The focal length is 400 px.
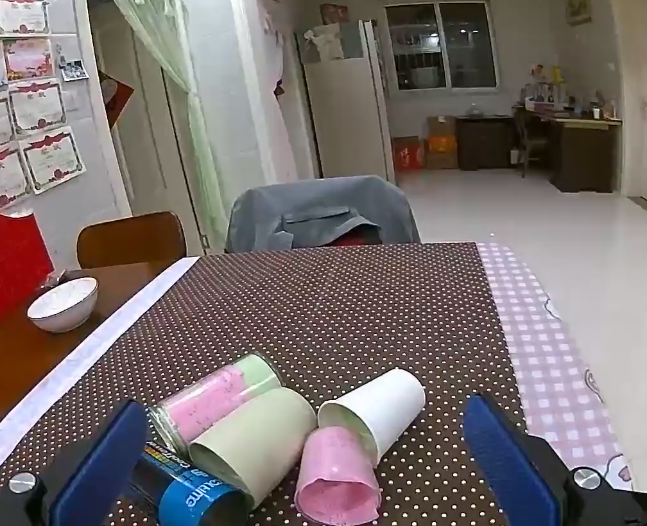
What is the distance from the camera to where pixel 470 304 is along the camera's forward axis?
0.559m

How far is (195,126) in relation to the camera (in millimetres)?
2253

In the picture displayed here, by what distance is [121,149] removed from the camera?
2.287m

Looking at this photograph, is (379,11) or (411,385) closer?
(411,385)

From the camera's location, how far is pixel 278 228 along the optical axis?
3.565 ft

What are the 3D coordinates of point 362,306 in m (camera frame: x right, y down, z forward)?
(0.061, 0.066, 0.606)

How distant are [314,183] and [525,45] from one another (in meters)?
4.612

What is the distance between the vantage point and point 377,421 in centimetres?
31.3

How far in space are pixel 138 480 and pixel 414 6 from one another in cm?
531.4

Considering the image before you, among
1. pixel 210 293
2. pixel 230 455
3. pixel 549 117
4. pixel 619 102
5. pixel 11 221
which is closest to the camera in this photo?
pixel 230 455

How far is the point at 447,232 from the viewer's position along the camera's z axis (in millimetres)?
2766

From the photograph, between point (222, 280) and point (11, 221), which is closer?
point (222, 280)

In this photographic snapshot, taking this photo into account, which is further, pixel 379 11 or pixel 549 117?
pixel 379 11

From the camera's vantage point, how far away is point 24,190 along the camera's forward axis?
3.555 ft

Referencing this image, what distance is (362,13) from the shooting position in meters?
4.229

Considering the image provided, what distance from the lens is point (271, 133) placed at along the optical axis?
247.0 centimetres

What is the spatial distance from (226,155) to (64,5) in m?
1.439

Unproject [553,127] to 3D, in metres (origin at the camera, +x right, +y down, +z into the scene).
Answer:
(2.312, -1.385, 3.336)

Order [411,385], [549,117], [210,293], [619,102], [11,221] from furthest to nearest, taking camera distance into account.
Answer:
[549,117], [619,102], [11,221], [210,293], [411,385]

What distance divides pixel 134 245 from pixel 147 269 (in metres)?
0.260

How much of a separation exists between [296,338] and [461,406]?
25.2 cm

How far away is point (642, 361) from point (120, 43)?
3.304m

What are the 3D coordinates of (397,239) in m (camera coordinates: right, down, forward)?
(0.192, -0.061, 1.017)
